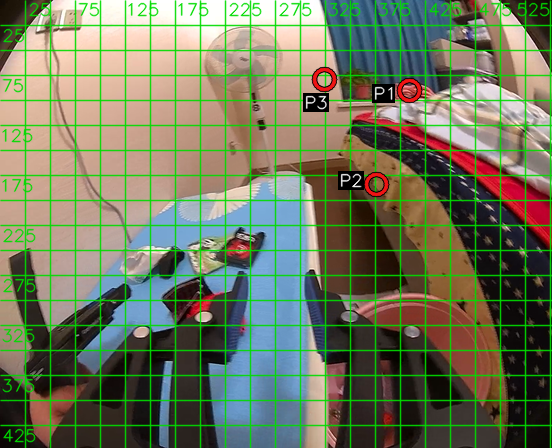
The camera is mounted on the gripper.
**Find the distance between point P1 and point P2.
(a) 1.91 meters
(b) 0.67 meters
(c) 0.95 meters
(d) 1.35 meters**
(d)

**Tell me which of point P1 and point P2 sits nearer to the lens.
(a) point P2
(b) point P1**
(a)

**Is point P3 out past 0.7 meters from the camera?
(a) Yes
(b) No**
(a)

